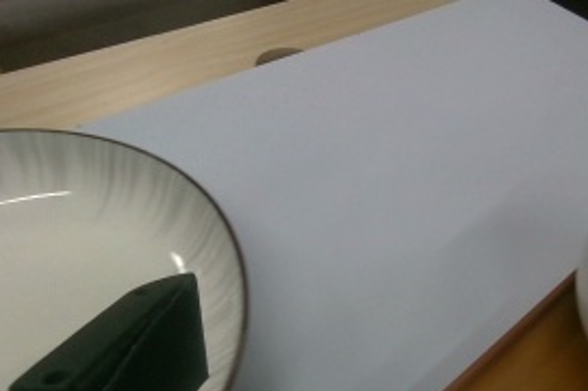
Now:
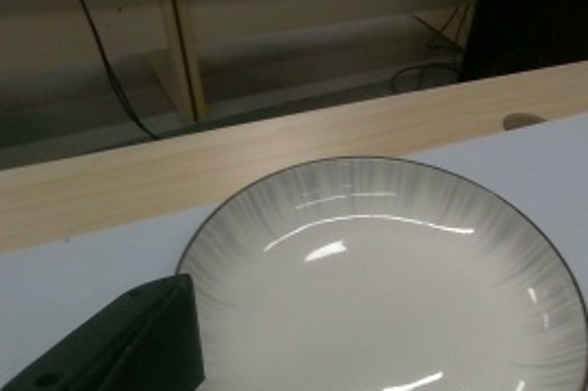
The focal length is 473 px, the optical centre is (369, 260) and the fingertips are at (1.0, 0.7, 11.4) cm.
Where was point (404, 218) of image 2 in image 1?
[60, 202]
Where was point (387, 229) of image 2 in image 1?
[40, 221]
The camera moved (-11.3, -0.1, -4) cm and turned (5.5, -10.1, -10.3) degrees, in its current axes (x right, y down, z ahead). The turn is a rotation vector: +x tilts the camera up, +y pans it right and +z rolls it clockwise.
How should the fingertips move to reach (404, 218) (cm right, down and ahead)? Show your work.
Match in image 1: (60, 202)
Lens distortion: small
With the camera's turn undone = (60, 202) rotated by (-5.5, 10.1, 10.3) degrees = (180, 209)
Disparity in x = 180 - 404 = -224 px
Pixels from centre = 180 - 369 = -189 px
Depth = (focal length * move right - pixels from centre * move ahead) / disparity = (473 * (-11.3) - (-189) * (-4)) / (-224) = (-5344.9 - 756) / (-224) = -6100.9 / (-224) = 27.2 cm
Right of the camera = (x - centre x) * depth / focal length = (404 - 369) * 27.2 / 473 = 2.0 cm
Down from the camera = (y - centre y) * depth / focal length = (218 - 260) * 27.2 / 473 = -2.4 cm
From the fingertips = (right, down, depth) - fingertips = (2.0, -2.4, 27.2) - (1.0, 0.7, 11.4) = (1.0, -3.1, 15.8) cm
Between the fingers? no
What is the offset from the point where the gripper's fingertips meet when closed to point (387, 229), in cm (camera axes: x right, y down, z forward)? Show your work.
Match in image 1: (40, 221)
Lens distortion: small
With the camera's turn undone = (40, 221) rotated by (-5.5, 10.1, 10.3) degrees = (160, 223)
Disparity in x = 160 - 387 = -227 px
Pixels from centre = 160 - 369 = -209 px
Depth = (focal length * move right - pixels from centre * move ahead) / disparity = (473 * (-11.3) - (-209) * (-4)) / (-227) = (-5344.9 - 836) / (-227) = -6180.9 / (-227) = 27.2 cm
Right of the camera = (x - centre x) * depth / focal length = (387 - 369) * 27.2 / 473 = 1.0 cm
Down from the camera = (y - centre y) * depth / focal length = (229 - 260) * 27.2 / 473 = -1.8 cm
From the fingertips = (right, down, depth) - fingertips = (1.0, -1.8, 27.2) - (1.0, 0.7, 11.4) = (0.0, -2.5, 15.8) cm
Between the fingers? no
